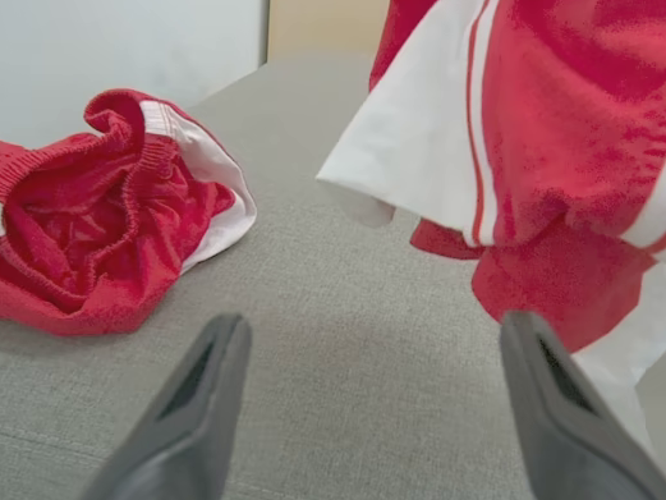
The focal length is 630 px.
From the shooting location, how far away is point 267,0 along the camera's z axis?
1454 millimetres

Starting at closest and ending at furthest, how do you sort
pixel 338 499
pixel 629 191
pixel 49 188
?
pixel 629 191 → pixel 338 499 → pixel 49 188

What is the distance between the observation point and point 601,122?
16.6 cm

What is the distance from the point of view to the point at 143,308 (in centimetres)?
38.9

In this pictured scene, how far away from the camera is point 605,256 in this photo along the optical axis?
19.4cm

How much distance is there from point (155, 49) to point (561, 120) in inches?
40.49

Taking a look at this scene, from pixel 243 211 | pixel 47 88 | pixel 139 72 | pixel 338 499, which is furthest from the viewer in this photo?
pixel 139 72

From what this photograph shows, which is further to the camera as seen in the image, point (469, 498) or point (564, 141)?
point (469, 498)

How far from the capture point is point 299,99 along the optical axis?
2.677 ft

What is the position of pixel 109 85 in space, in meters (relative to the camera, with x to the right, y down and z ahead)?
(-0.344, -0.255, 0.989)

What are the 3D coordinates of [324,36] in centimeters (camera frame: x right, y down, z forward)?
(-1.7, -48.2, 143.4)

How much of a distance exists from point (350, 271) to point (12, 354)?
227 millimetres

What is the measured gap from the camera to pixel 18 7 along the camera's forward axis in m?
0.786

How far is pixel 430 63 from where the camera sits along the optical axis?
0.739 feet

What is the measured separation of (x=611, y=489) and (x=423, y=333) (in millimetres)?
350

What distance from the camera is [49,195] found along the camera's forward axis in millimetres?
390

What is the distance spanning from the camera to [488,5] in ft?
0.668

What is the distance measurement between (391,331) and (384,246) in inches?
3.90

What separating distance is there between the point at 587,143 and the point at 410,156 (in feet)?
0.229

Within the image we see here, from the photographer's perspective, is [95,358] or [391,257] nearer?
[95,358]

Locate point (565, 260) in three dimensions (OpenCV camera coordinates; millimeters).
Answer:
(76, 3, 199)

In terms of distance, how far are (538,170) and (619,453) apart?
0.121 m

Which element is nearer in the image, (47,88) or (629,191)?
(629,191)
